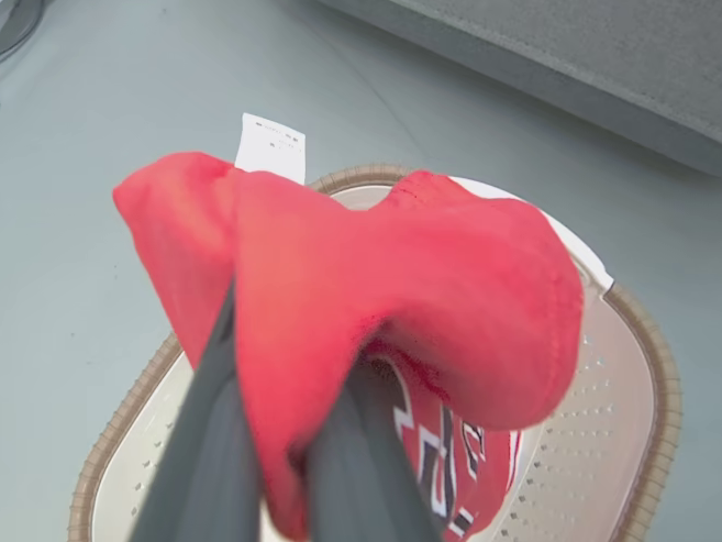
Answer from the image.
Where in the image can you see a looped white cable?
I can't find the looped white cable in this picture.

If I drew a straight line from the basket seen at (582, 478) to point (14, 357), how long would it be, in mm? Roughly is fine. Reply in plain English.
The vector from the basket seen at (582, 478) to point (14, 357) has a length of 461 mm.

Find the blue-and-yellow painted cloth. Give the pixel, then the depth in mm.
I can't find the blue-and-yellow painted cloth in this picture.

